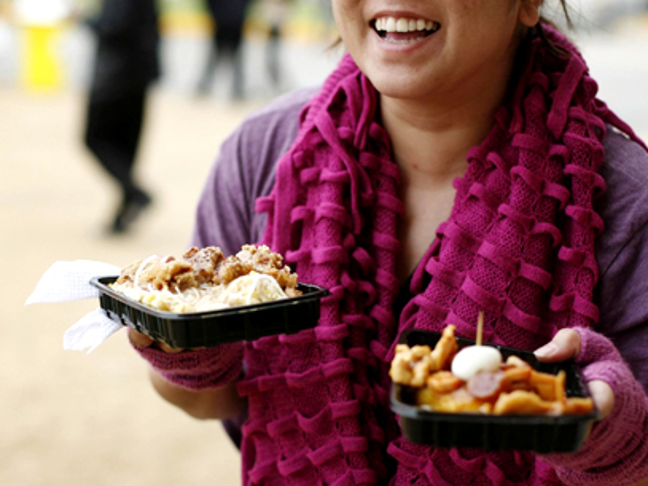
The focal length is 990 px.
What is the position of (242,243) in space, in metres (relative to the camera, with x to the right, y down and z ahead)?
(-0.17, 0.00, 2.02)

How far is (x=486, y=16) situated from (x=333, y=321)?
0.59m

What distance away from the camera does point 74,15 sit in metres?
8.48

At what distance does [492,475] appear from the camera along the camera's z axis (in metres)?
1.69

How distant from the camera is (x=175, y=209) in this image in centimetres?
788

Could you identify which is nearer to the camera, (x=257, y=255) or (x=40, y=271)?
(x=257, y=255)

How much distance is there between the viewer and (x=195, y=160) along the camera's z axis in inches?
386

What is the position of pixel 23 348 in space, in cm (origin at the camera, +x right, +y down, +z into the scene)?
(-156, 54, 509)

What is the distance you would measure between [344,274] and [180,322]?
43 cm

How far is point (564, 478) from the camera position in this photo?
1503 mm

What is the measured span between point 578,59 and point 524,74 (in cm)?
11

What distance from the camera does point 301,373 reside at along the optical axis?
1.81 m

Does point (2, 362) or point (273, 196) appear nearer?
point (273, 196)

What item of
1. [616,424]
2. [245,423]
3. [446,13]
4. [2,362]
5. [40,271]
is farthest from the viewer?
[40,271]

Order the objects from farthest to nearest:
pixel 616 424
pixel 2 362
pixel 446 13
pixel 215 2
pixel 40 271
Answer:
1. pixel 215 2
2. pixel 40 271
3. pixel 2 362
4. pixel 446 13
5. pixel 616 424

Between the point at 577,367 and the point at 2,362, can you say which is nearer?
the point at 577,367

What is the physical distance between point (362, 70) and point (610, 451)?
81cm

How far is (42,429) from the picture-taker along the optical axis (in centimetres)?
427

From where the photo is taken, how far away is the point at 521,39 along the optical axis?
1927mm

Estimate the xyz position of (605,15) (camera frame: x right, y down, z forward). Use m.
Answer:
(6.97, -5.64, 24.49)

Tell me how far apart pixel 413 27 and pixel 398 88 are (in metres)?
0.10

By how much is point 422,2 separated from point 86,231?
5.87 m

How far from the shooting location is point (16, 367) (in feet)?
15.9
